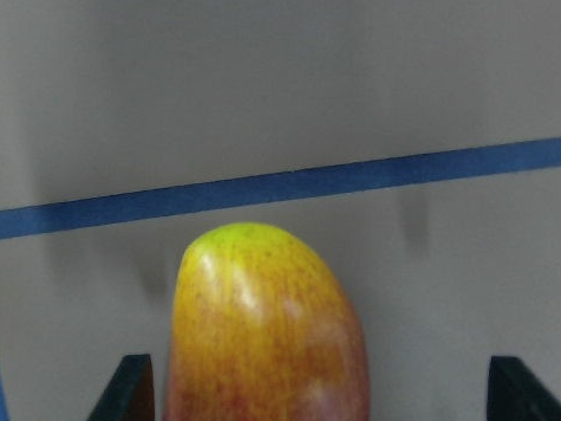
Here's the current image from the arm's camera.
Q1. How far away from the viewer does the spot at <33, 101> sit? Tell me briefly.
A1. 6.7in or so.

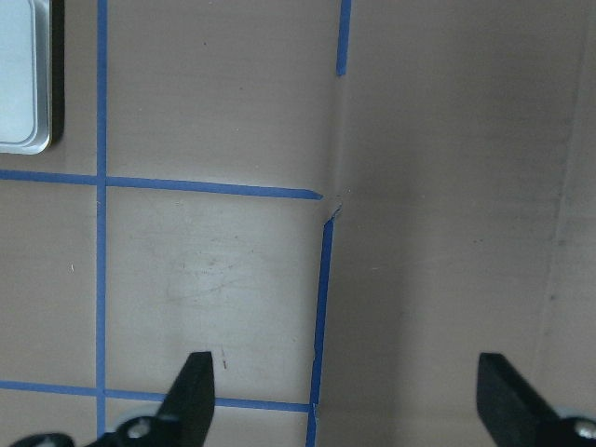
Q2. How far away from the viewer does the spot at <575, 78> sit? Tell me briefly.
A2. 16.9in or so.

